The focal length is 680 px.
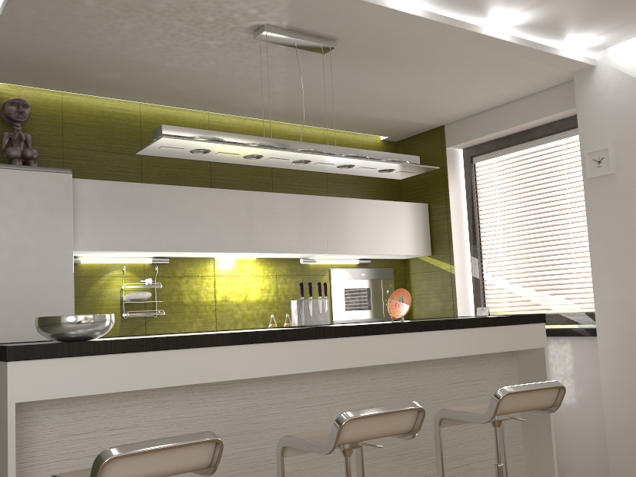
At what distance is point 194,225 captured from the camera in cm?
441

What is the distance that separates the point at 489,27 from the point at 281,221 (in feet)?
6.13

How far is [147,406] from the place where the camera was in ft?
9.12

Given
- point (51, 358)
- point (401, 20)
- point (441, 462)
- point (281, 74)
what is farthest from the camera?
point (281, 74)

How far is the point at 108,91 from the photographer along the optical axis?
430cm

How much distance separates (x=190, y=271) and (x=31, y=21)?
200 cm

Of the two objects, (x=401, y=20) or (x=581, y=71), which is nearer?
(x=401, y=20)

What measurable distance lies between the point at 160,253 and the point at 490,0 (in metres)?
2.43

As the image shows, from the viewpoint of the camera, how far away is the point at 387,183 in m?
5.89

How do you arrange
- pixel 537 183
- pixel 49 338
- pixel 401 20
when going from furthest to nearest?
pixel 537 183 > pixel 401 20 > pixel 49 338

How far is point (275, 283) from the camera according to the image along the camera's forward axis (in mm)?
5108

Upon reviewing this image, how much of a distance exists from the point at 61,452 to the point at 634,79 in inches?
147

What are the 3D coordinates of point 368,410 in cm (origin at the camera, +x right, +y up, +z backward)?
(18, -60, -238)

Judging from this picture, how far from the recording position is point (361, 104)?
487 cm

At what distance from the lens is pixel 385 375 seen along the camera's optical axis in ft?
11.6

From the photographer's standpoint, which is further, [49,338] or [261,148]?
[261,148]

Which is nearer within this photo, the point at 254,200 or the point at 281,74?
the point at 281,74

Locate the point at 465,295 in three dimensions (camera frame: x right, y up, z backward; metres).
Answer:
(1.18, -0.45, -5.48)

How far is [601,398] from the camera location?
4397 millimetres

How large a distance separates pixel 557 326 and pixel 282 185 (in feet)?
31.9

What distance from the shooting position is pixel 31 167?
3.73m

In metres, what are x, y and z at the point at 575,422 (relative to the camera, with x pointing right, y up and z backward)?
(1.70, -1.22, -4.54)

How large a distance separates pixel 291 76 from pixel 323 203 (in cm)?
112
